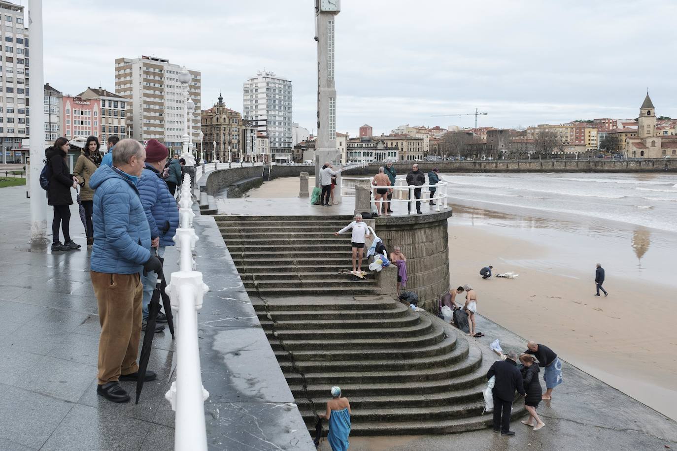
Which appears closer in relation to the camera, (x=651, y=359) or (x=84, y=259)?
(x=84, y=259)

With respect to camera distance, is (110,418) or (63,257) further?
(63,257)

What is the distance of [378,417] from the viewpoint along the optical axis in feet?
25.6

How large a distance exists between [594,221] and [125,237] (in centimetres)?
3694

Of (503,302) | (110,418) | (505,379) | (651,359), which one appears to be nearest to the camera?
(110,418)

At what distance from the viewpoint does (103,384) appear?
11.8 feet

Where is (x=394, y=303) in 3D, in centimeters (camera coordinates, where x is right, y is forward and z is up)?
(100, 1000, -139)

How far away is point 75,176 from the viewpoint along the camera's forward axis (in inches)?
329

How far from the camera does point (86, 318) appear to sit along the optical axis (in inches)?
208

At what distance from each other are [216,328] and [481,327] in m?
9.80

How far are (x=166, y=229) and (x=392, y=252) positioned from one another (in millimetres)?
7893

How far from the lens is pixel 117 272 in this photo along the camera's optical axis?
11.4ft

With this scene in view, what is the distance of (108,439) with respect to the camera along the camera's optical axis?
3.06 m

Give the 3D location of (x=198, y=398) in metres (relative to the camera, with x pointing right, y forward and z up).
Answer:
(-0.47, 1.88, -0.58)

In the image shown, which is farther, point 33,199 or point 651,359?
point 651,359

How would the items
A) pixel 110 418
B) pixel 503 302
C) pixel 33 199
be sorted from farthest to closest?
1. pixel 503 302
2. pixel 33 199
3. pixel 110 418

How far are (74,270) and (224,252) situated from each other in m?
2.24

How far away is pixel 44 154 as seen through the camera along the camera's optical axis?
926cm

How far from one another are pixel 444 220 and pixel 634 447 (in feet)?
24.5

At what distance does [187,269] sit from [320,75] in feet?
50.4

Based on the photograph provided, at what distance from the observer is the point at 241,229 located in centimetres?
1259

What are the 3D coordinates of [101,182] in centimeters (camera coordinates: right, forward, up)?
(-146, 343, 26)

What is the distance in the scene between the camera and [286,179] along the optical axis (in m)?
68.6
